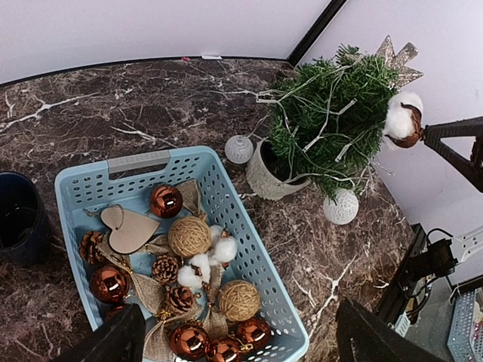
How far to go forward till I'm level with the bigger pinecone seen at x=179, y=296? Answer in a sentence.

Moving straight along its axis, the tool tip reaches the level of the bigger pinecone seen at x=179, y=296 after 5.3 in.

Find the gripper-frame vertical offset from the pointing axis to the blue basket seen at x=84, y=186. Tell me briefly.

Move the gripper 1.1 in down.

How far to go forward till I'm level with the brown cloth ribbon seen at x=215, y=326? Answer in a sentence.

Moving straight along its axis, the tool tip reaches the level of the brown cloth ribbon seen at x=215, y=326 after 5.3 in.

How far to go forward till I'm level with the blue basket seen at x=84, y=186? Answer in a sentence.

Moving straight along its axis, the tool tip reaches the level of the blue basket seen at x=84, y=186 after 7.1 in.

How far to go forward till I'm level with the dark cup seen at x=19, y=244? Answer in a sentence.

Moving straight along its axis, the tool tip reaches the level of the dark cup seen at x=19, y=244 after 3.1 in.

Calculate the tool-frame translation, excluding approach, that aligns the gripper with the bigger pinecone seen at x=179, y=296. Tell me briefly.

You'd move 2.6 in to the left and 5.7 in down.

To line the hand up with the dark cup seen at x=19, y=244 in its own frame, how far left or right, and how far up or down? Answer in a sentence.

Move the gripper 8.2 in to the left and 1.6 in down.

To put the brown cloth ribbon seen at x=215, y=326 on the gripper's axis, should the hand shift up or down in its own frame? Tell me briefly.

The gripper should go down.

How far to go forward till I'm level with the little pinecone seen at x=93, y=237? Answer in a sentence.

Moving straight along its axis, the tool tip reaches the level of the little pinecone seen at x=93, y=237 after 6.1 in.

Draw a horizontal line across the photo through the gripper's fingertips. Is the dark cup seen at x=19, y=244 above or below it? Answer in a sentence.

In the photo, the dark cup seen at x=19, y=244 is above the gripper's fingertips.

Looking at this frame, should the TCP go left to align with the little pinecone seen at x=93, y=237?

Yes

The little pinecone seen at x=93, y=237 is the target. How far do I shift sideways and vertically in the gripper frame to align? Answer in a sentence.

Move the gripper 6.7 in to the left and 3.2 in down.

